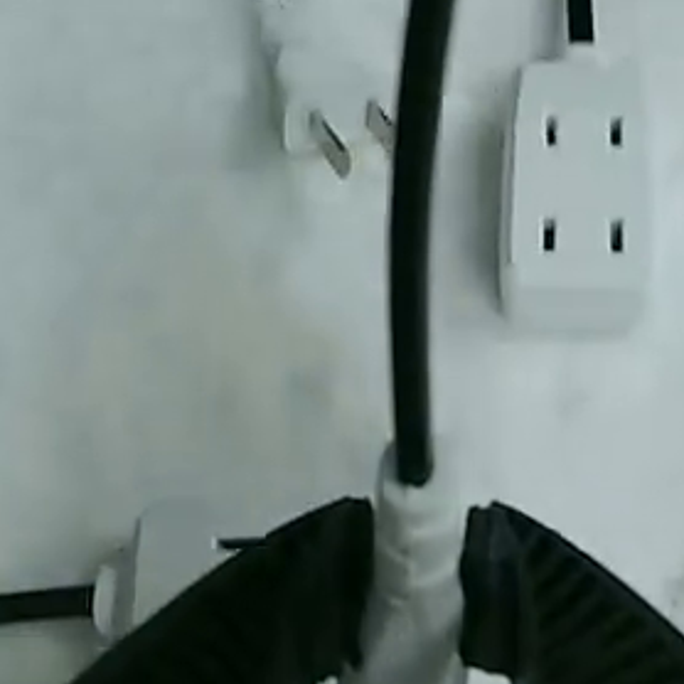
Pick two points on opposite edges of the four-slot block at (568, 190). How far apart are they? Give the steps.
Real size ~ 2.7 cm
Edges: (503, 190), (648, 190)
Size in pixels = 648 - 503 = 145 px
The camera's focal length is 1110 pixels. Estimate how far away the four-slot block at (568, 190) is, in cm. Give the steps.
Depth = focal length * real size / size in pixels = 1110 * 2.7 / 145 = 20.7 cm
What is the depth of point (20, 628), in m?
0.197
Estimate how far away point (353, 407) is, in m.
0.213
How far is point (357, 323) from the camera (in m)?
0.221
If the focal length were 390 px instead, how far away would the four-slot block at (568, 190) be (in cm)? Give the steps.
Depth = focal length * real size / size in pixels = 390 * 2.7 / 145 = 7.3 cm
